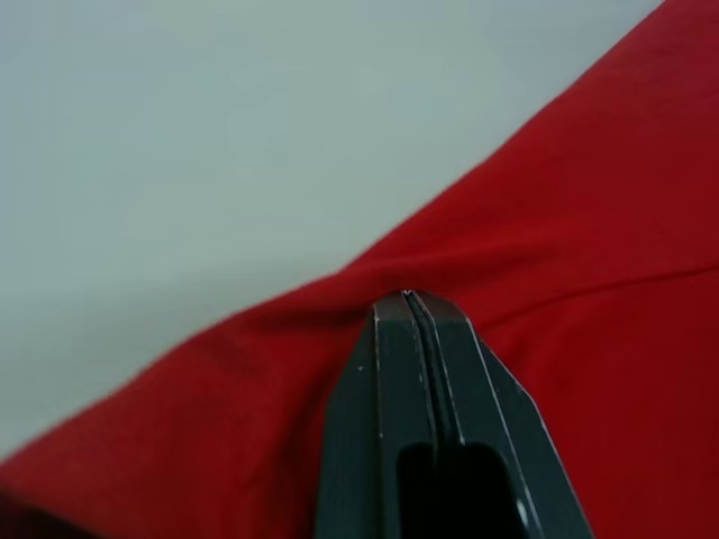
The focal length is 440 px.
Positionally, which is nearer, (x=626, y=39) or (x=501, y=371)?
(x=501, y=371)

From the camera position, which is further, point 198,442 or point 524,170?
point 524,170

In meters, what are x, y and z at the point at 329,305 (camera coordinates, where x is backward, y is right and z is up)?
(-0.091, -0.006, -0.008)

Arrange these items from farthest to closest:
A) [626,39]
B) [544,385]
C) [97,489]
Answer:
[626,39] → [544,385] → [97,489]

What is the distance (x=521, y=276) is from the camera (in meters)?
0.102

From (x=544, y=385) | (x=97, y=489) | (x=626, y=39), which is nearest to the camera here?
(x=97, y=489)

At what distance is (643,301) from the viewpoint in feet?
0.333

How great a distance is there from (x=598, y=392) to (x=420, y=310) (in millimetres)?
46

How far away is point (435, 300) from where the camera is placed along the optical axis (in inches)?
3.24

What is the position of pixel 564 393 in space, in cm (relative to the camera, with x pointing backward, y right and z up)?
(-9.2, 4.3, -2.6)

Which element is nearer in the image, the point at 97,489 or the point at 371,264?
the point at 97,489

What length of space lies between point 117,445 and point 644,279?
4.48 inches

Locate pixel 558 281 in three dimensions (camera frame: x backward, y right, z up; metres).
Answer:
(-0.102, 0.046, -0.003)

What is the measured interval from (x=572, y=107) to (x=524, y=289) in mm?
65

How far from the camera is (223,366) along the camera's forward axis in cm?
8.0

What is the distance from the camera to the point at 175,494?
0.221 ft

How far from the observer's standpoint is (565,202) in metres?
0.112

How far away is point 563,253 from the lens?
0.105 meters

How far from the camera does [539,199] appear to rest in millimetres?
112

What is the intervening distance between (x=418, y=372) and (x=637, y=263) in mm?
72

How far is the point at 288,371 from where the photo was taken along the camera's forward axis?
8.2 cm

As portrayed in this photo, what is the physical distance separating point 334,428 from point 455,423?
0.053ft

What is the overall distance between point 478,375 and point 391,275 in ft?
0.120
